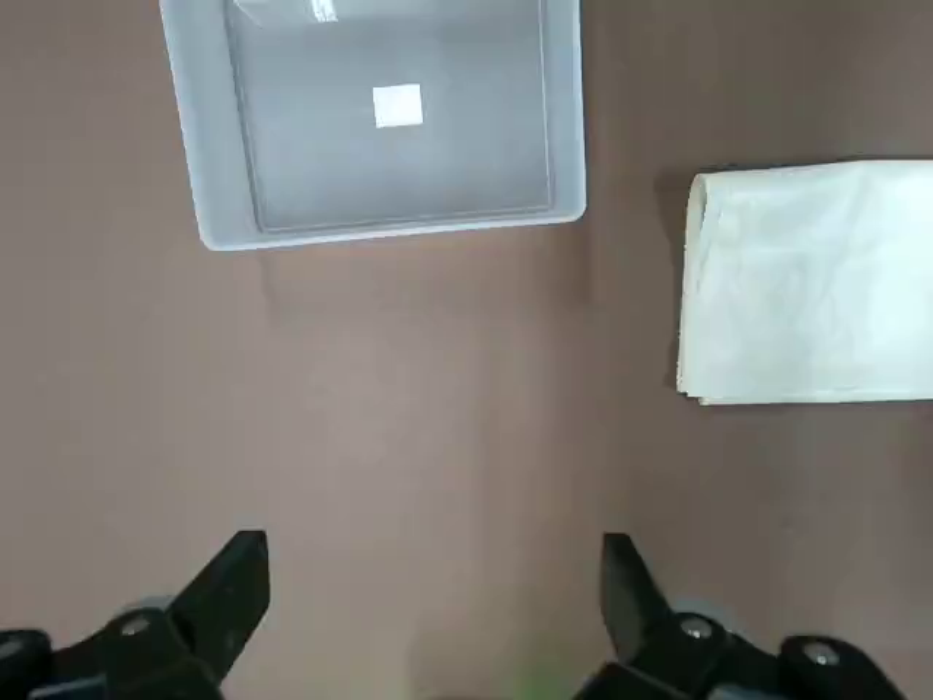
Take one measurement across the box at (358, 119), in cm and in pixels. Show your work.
True size ~ 33.0 cm
Edges: (180, 126), (582, 112)
Apparent size = sqrt((582 - 180)**2 + (126 - 112)**2) = 402 px
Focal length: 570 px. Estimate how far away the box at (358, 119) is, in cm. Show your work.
Depth = focal length * true size / apparent size = 570 * 33.0 / 402 = 46.8 cm
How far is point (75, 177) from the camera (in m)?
0.558
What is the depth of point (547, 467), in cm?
61.4
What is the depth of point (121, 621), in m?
0.097
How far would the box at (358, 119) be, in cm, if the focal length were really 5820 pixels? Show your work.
Depth = focal length * true size / apparent size = 5820 * 33.0 / 402 = 477.8 cm
